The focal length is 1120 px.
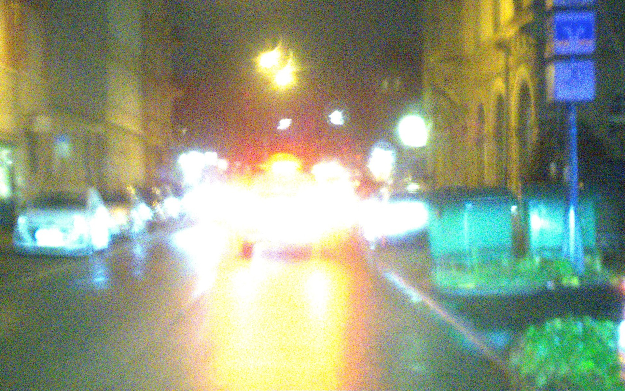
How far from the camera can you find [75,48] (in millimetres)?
45532

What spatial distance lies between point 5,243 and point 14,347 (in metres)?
14.1

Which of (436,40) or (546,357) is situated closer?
(546,357)

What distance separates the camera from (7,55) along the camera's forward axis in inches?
1388

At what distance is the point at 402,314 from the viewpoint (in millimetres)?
13472

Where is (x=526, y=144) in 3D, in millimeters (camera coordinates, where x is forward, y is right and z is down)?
(28477, 5512, -1188)

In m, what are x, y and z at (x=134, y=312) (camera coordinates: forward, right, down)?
(13.26, -2.09, 1.43)

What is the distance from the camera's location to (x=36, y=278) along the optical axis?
24205 mm

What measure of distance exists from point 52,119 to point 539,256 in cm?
2390

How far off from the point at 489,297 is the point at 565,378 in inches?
281

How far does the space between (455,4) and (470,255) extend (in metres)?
25.3

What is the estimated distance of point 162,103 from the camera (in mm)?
72322

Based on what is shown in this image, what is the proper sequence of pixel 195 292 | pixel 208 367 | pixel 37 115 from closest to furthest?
pixel 208 367 → pixel 195 292 → pixel 37 115

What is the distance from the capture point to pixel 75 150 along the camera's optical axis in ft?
133

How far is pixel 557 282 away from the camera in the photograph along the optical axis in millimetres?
15892

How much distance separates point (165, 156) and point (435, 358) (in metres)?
65.2

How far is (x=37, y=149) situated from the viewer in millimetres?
37955

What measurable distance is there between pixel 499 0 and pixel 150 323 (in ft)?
72.0

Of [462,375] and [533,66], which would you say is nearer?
[462,375]

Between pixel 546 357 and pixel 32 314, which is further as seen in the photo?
pixel 32 314

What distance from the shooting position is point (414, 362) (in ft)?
31.3

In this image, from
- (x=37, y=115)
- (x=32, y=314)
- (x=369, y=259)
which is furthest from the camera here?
(x=37, y=115)

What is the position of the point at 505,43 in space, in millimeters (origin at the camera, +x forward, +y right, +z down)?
(30969, 5424, -4081)
